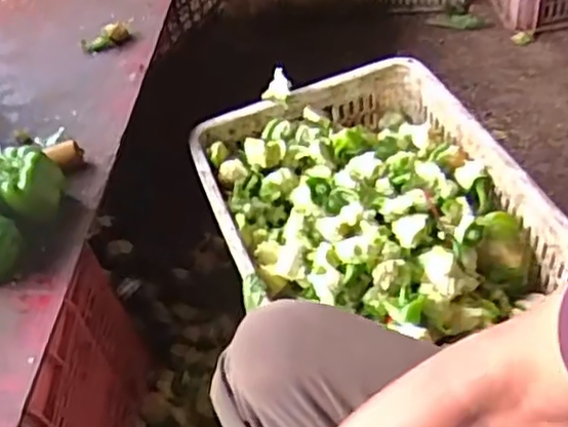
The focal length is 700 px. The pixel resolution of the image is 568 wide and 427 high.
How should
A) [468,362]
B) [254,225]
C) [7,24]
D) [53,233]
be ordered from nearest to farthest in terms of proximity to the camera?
[468,362] < [53,233] < [254,225] < [7,24]

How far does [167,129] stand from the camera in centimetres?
126.5

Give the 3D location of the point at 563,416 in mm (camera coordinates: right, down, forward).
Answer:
(148, 108, 373)

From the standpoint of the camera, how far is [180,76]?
154.0 cm

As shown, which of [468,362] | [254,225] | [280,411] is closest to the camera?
[468,362]

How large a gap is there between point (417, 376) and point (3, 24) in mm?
943

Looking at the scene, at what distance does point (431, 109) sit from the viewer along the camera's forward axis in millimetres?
991

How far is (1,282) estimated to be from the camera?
733mm

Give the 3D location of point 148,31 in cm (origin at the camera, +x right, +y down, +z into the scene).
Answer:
(-19.6, -26.0, 101.2)

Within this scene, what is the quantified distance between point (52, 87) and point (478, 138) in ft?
1.837

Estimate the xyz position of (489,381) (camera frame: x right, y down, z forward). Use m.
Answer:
(0.114, 0.094, 0.391)

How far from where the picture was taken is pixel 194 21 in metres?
1.595

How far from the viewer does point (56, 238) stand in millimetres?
778

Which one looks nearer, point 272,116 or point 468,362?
point 468,362

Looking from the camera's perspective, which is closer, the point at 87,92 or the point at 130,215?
the point at 87,92

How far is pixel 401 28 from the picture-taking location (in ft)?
4.976

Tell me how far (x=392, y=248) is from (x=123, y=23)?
51.5 cm

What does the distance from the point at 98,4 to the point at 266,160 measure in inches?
15.59

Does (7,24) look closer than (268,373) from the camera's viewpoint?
No

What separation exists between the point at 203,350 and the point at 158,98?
706 millimetres

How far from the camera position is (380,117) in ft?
3.452

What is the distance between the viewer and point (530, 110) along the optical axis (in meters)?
1.310

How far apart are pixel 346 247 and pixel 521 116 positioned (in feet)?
2.168
